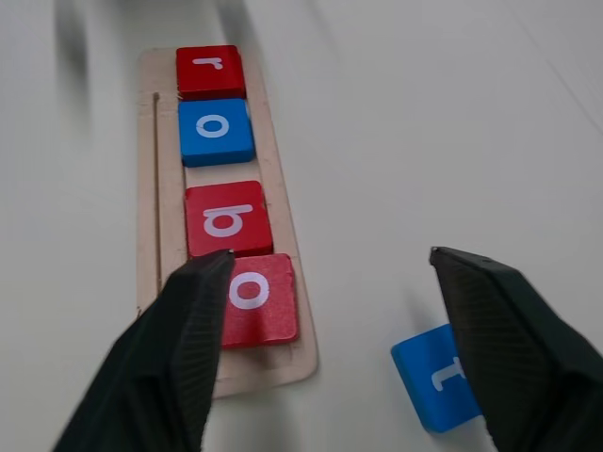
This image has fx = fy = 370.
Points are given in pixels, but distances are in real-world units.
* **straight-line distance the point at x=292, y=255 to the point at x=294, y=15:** 15.1cm.
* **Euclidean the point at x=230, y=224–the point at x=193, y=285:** 6.2cm.
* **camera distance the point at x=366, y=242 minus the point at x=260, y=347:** 2.6cm.
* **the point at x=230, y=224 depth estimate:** 13.6cm.
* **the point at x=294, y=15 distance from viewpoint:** 21.3cm.
